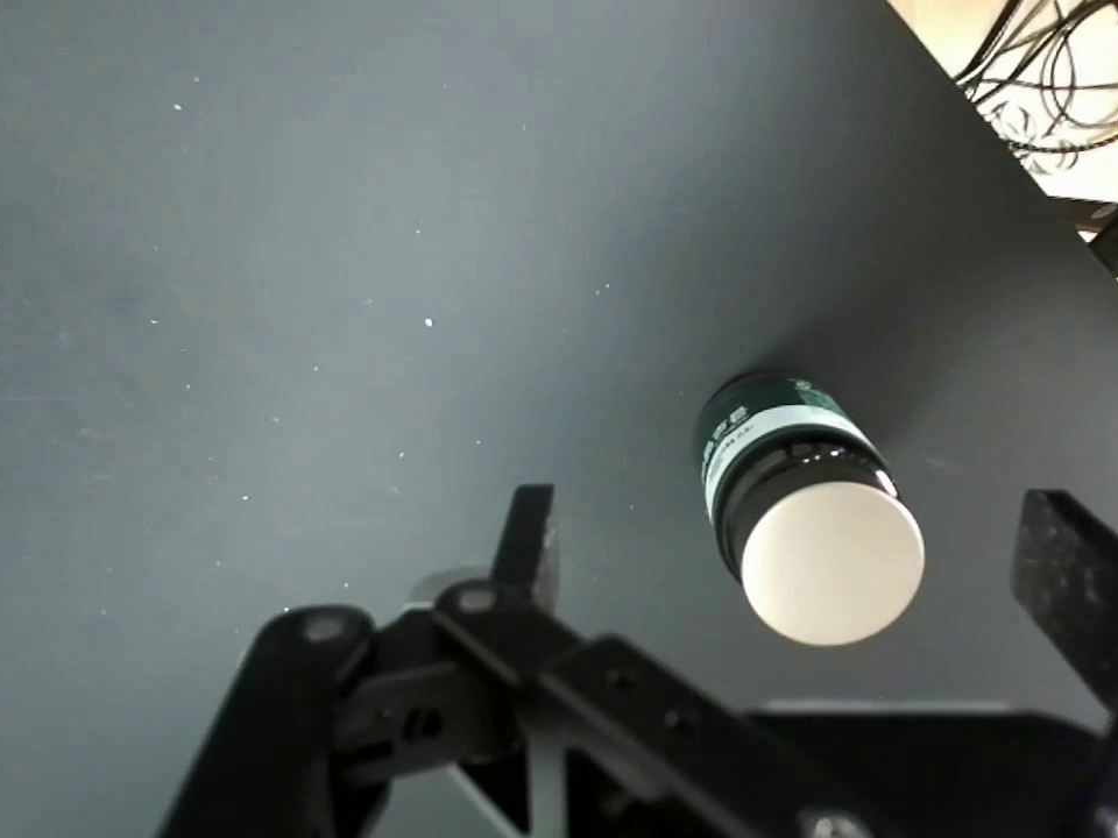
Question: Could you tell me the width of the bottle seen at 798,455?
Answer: 6 centimeters

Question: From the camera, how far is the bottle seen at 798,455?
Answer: 27 centimeters

